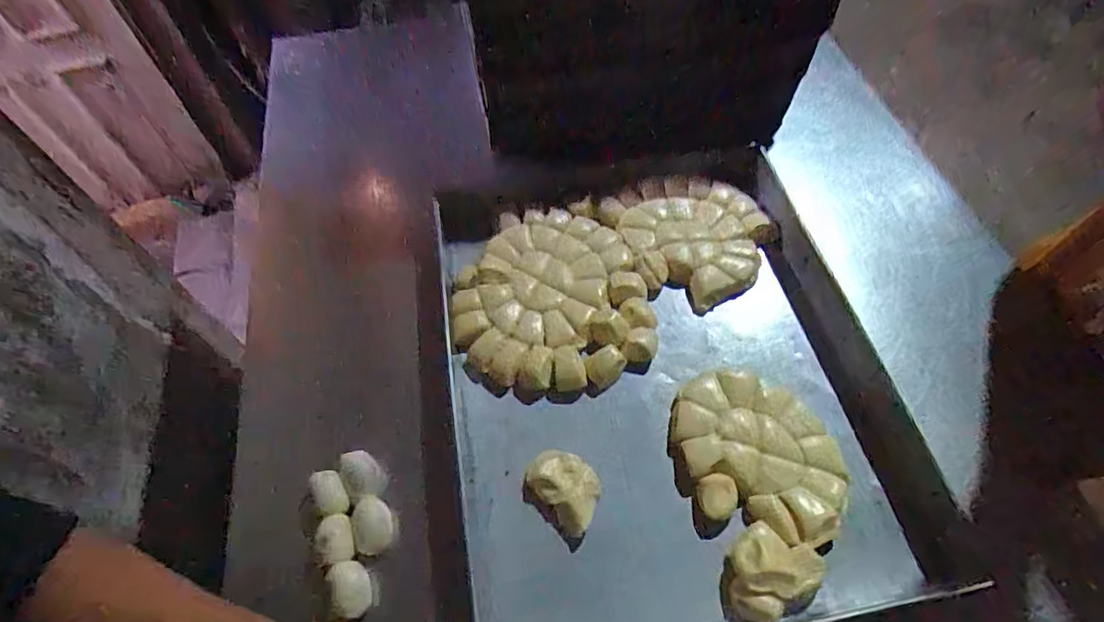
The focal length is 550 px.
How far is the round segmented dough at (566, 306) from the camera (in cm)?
62.6
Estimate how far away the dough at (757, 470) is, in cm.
53.3
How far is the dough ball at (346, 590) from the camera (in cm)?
46.7
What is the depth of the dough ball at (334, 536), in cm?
48.8
